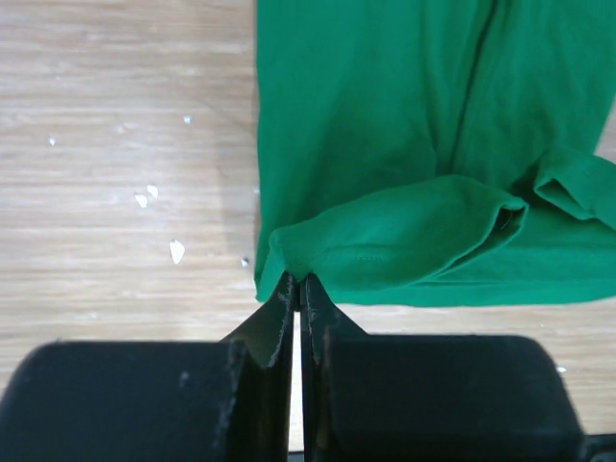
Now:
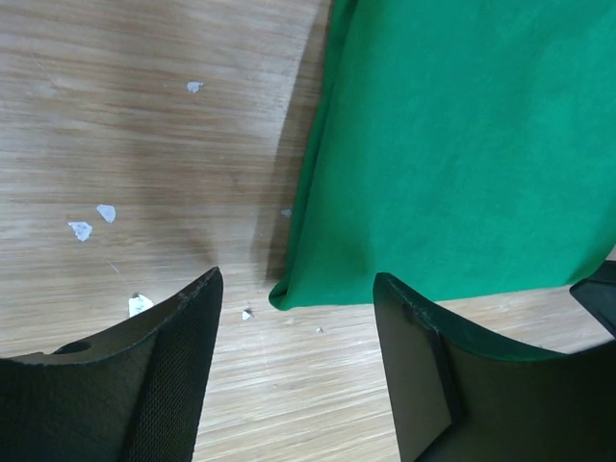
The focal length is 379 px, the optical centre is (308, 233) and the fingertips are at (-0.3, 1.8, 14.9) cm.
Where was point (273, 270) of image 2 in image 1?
[255, 231]
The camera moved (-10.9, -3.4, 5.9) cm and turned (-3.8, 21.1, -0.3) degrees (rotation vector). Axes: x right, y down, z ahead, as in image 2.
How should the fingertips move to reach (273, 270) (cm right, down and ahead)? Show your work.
Match in image 1: (255, 231)
Lens distortion: small
Corrected for the turn = (255, 231) rotated by (3.8, -21.1, 0.3) degrees = (97, 203)
Disparity in x = 97 - 273 = -176 px
Pixels from centre = 97 - 308 = -211 px
Depth = (focal length * move right - pixels from centre * move ahead) / disparity = (379 * (-10.9) - (-211) * 5.9) / (-176) = (-4131.1 - (-1244.9)) / (-176) = -2886.2 / (-176) = 16.4 cm
Right of the camera = (x - centre x) * depth / focal length = (273 - 308) * 16.4 / 379 = -1.5 cm
Down from the camera = (y - centre y) * depth / focal length = (270 - 233) * 16.4 / 379 = 1.6 cm
From the fingertips = (right, down, depth) - fingertips = (-1.5, 1.6, 16.4) - (-0.3, 1.8, 14.9) = (-1.2, -0.2, 1.5) cm
Between the fingers? maybe
